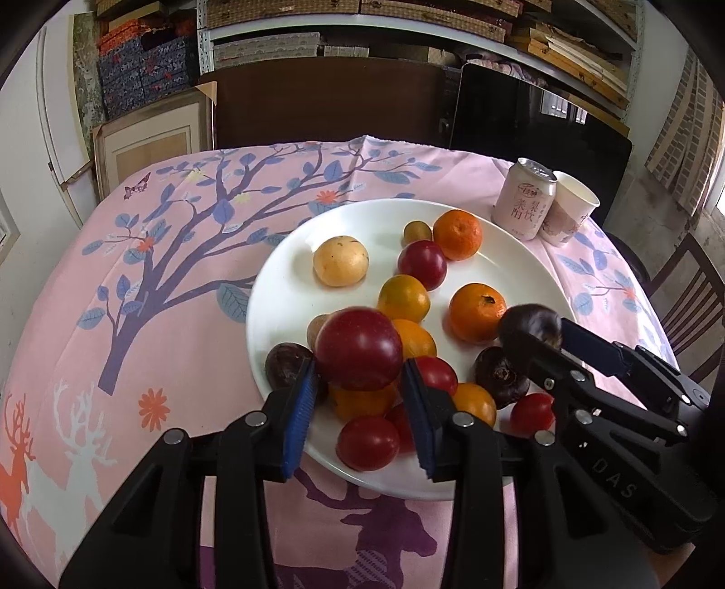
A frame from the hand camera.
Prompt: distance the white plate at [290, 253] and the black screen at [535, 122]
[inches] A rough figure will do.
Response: about 97 inches

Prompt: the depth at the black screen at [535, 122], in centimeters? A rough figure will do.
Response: about 159 centimeters

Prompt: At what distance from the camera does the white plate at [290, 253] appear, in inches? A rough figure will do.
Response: about 8 inches

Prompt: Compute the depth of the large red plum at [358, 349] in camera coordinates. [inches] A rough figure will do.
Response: about 4 inches

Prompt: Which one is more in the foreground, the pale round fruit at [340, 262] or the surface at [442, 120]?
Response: the pale round fruit at [340, 262]

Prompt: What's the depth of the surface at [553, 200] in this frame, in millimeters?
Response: about 263 millimeters

